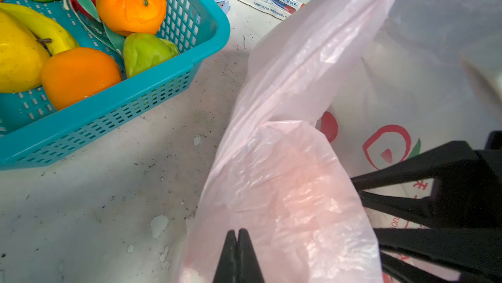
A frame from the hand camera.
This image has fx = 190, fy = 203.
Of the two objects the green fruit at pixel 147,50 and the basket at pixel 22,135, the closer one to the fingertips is the basket.
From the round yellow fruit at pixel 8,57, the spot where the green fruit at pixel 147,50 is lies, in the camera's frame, 5 in right, 1 in up and 1 in forward.
